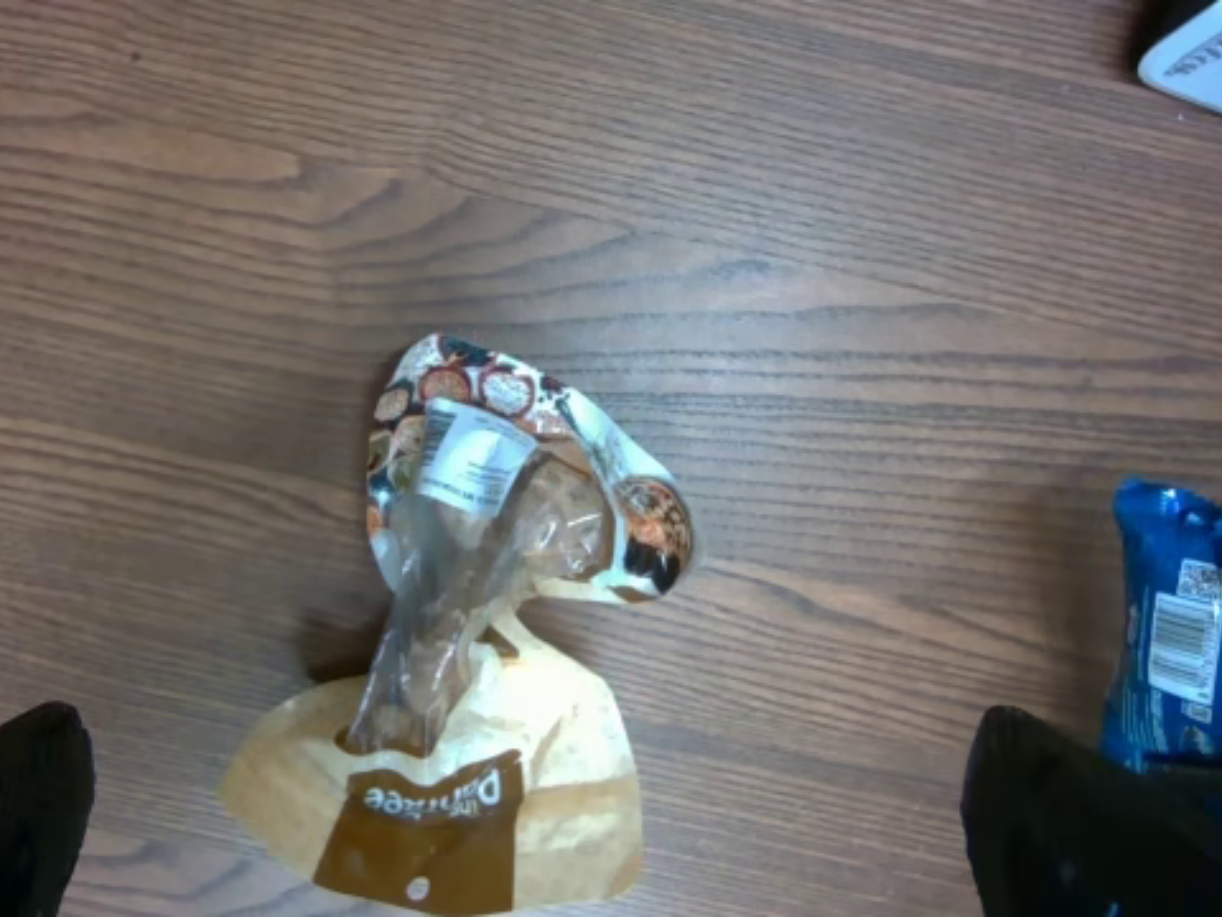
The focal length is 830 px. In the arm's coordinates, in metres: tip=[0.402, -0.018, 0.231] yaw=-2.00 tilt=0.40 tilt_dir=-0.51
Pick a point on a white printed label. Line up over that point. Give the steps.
White printed label: pixel (474, 454)
Going straight down, the gripper lands at: (495, 528)
Error right in the picture ≈ -0.008 m
Error up in the picture ≈ 0.025 m
Picture right, in the arm's axes = (cos(yaw), sin(yaw)) = (cos(-2.00), sin(-2.00)) = (-0.416, -0.909)
Picture up, in the arm's axes = (-sin(yaw), cos(yaw)) = (0.909, -0.416)
Move = error right × picture right + error up × picture up = -0.008 × (-0.416, -0.909) + 0.025 × (0.909, -0.416) = (0.026, -0.003) m
Goal = tip + move = (0.402, -0.018) + (0.026, -0.003) = (0.428, -0.021) m
Length of the move = √(0.026² + (-0.003)²) = 0.026 m
Lined up to begin with (within 0.02 m)? 0.026 ≥ 0.02, so no
